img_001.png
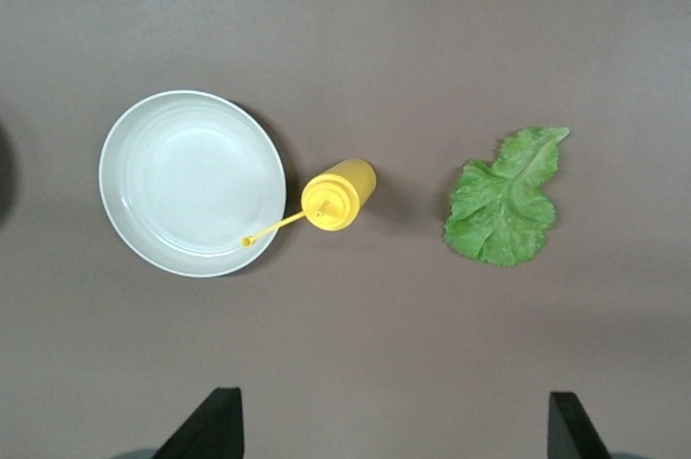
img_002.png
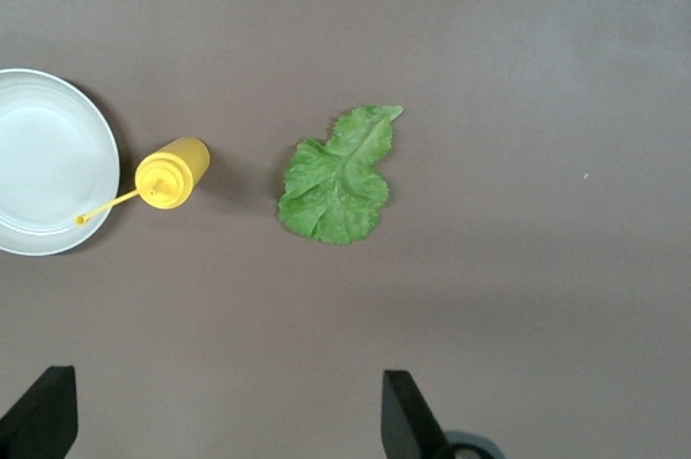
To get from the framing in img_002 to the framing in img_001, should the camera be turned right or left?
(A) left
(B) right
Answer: A
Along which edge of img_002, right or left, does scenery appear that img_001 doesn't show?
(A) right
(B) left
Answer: A
